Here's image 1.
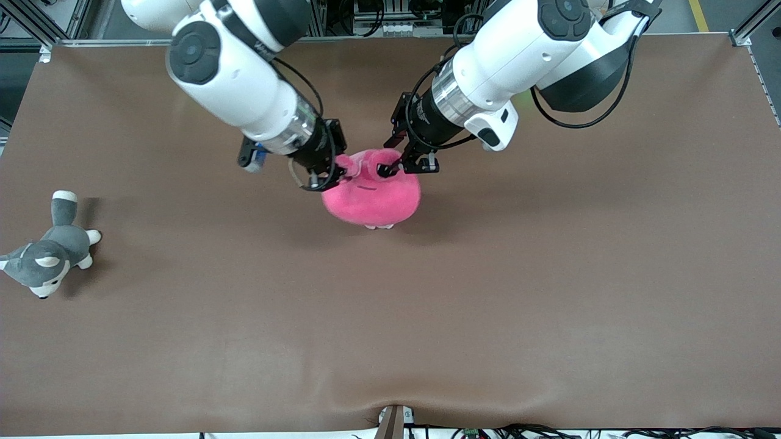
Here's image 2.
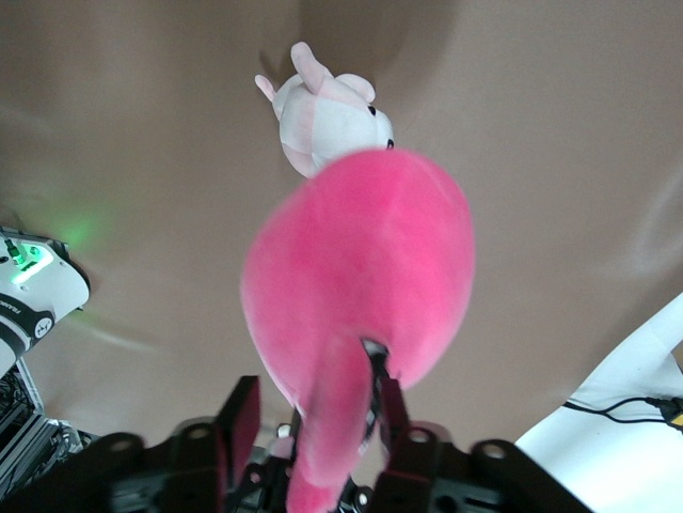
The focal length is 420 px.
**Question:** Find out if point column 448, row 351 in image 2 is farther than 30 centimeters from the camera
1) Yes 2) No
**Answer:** 1)

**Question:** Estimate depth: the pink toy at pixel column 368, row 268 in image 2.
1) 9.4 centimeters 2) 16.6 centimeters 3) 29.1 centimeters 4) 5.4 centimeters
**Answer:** 2)

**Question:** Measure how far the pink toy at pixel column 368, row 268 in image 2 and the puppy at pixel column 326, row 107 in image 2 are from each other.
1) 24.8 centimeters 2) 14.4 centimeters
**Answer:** 1)

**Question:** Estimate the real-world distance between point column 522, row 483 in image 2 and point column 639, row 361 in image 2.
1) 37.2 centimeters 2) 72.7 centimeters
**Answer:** 2)

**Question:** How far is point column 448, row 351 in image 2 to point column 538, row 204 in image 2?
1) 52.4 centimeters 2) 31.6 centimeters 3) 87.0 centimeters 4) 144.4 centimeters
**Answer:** 2)

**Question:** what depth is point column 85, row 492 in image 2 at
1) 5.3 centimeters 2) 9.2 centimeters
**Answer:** 2)

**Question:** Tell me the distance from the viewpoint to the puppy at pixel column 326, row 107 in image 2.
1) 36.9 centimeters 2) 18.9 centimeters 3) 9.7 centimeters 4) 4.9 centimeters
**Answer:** 1)

